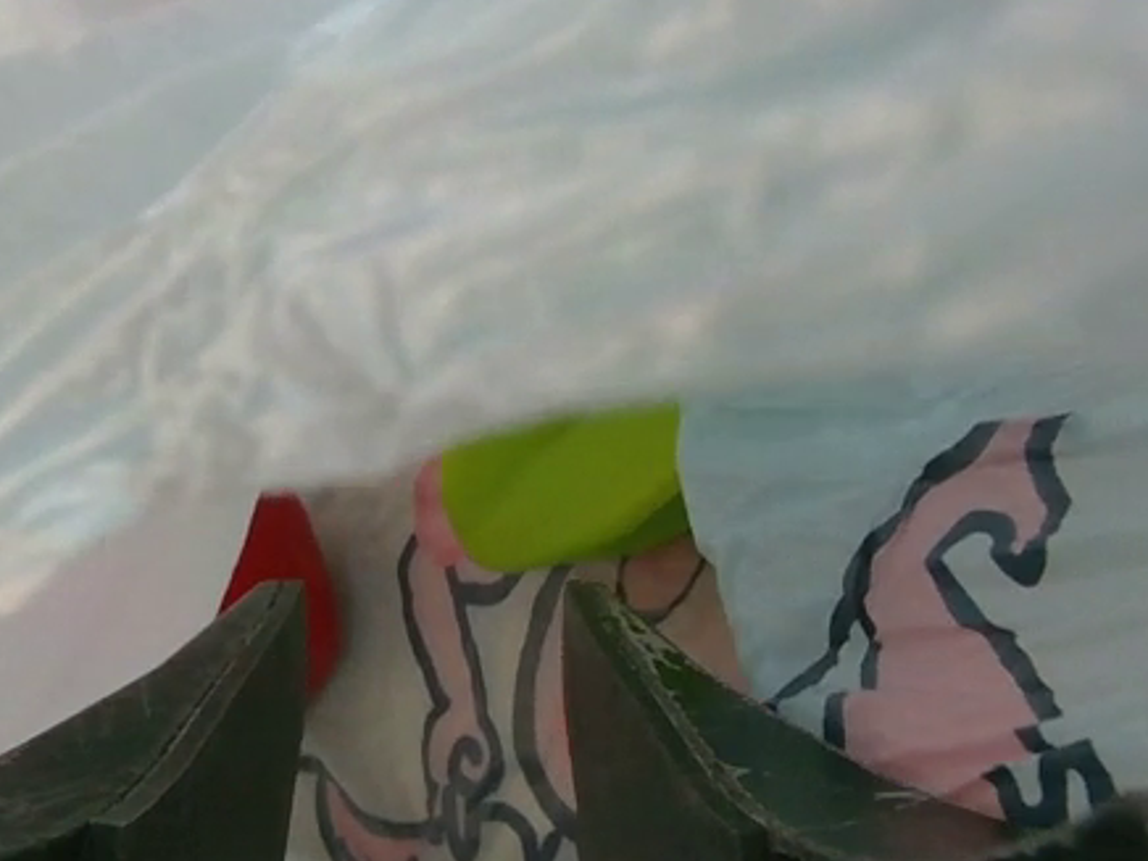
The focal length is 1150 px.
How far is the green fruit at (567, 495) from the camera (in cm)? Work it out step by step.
Physical size ≈ 2.3 cm
Endpoints: (554, 421), (579, 561)
Apparent size = √((579 − 554)² + (561 − 421)²) = 142 px
Distance = focal length × physical size ÷ apparent size = 1150 × 2.3 ÷ 142 = 18.6 cm
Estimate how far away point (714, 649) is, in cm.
18.6
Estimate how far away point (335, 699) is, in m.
0.253
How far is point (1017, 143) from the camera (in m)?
0.165
